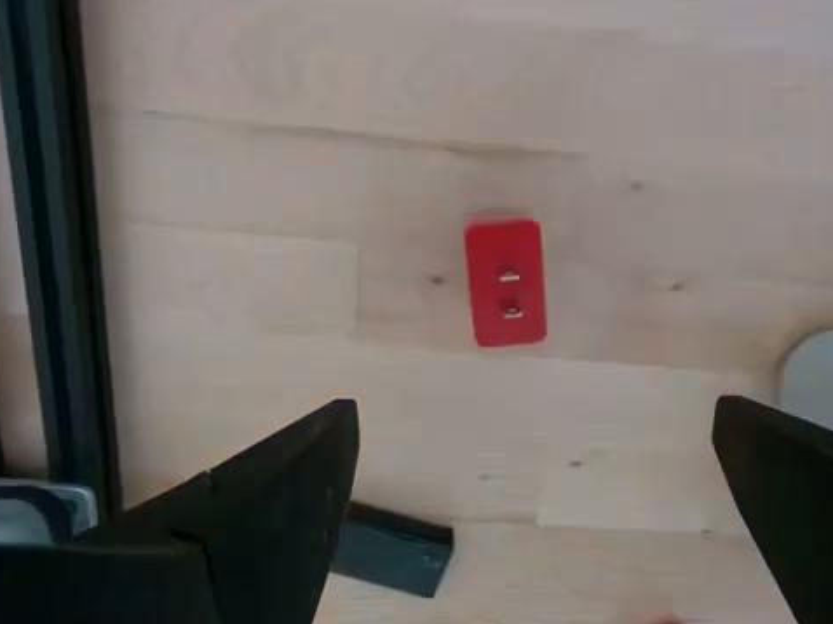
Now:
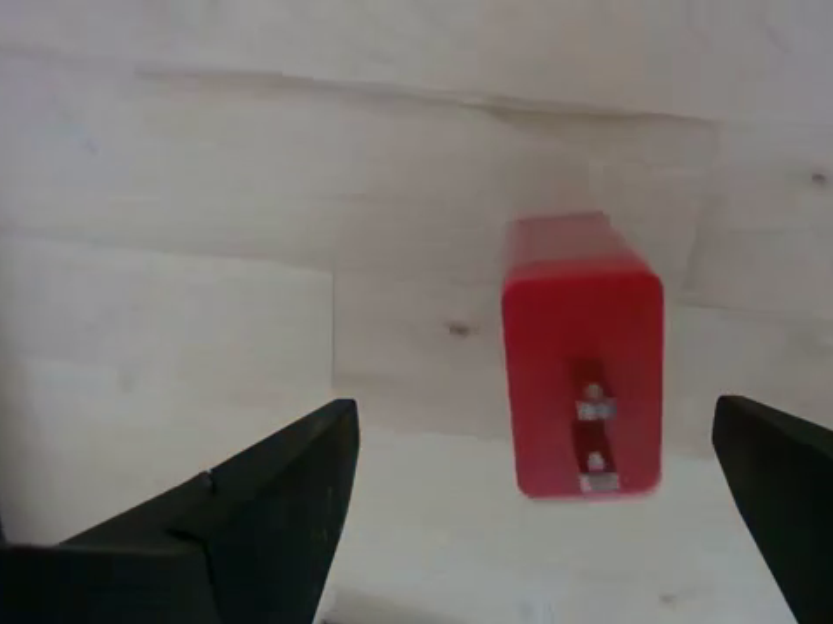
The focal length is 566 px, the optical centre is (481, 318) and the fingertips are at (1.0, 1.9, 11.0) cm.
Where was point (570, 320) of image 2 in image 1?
[497, 242]
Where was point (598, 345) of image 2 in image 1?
[511, 261]
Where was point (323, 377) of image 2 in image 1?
[346, 316]
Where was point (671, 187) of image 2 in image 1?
[554, 192]
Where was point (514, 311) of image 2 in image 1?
[470, 237]
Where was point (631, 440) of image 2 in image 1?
[529, 298]
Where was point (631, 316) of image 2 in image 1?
[527, 244]
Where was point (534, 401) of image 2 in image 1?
[482, 284]
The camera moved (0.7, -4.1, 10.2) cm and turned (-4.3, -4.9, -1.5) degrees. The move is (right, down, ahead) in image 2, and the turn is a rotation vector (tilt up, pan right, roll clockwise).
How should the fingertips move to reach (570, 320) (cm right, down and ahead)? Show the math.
Same point in image 1: (497, 242)
Lens distortion: small
With the camera's turn undone = (497, 242) rotated by (4.3, 4.9, 1.5) degrees = (549, 199)
Disparity in y = 199 − 320 = -121 px
Pixels from centre = 199 − 318 = -119 px
Depth = (focal length × move down − pixels from centre × move ahead) / disparity = (566 × (-4.1) − (-119) × 10.2) / (-121) = (-2320.6 − (-1213.8)) / (-121) = -1106.8 / (-121) = 9.1 cm
Right of the camera = (x − centre x) × depth / focal length = (570 − 481) × 9.1 / 566 = 1.4 cm
Down from the camera = (y − centre y) × depth / focal length = (320 − 318) × 9.1 / 566 = 0.0 cm
Offset = (right, down, depth) − fingertips = (1.4, 0.0, 9.1) − (1.0, 1.9, 11.0) = (0.4, -1.9, -1.9) cm
Would closing now pinch that exact spot? no
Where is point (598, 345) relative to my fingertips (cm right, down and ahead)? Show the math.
Same point in image 1: (511, 261)
Lens distortion: small
With the camera's turn undone = (511, 261) rotated by (4.3, 4.9, 1.5) degrees = (563, 218)
Disparity in y = 218 − 345 = -127 px
Pixels from centre = 218 − 318 = -100 px
Depth = (focal length × move down − pixels from centre × move ahead) / disparity = (566 × (-4.1) − (-100) × 10.2) / (-127) = (-2320.6 − (-1020)) / (-127) = -1300.6 / (-127) = 10.2 cm
Right of the camera = (x − centre x) × depth / focal length = (598 − 481) × 10.2 / 566 = 2.1 cm
Down from the camera = (y − centre y) × depth / focal length = (345 − 318) × 10.2 / 566 = 0.5 cm
Offset = (right, down, depth) − fingertips = (2.1, 0.5, 10.2) − (1.0, 1.9, 11.0) = (1.1, -1.4, -0.8) cm
Would closing now pinch that exact spot? maybe
